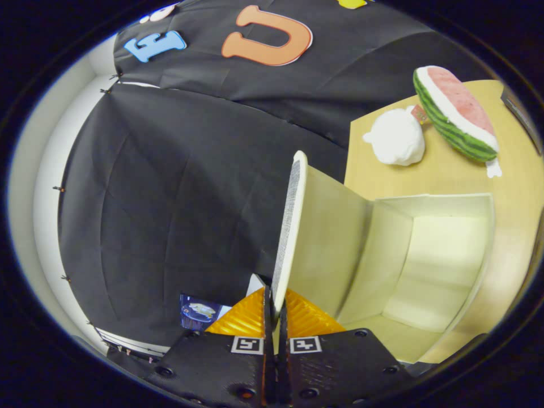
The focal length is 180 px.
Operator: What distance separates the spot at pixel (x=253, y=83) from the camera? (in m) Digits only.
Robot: 0.627
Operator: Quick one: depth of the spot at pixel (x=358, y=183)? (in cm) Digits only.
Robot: 53.8
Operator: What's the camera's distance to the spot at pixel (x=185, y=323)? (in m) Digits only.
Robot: 0.714
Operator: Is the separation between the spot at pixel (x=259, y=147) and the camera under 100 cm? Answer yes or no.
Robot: yes
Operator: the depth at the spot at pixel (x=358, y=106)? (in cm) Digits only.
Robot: 59.3
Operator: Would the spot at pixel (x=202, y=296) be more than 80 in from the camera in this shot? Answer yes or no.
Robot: no
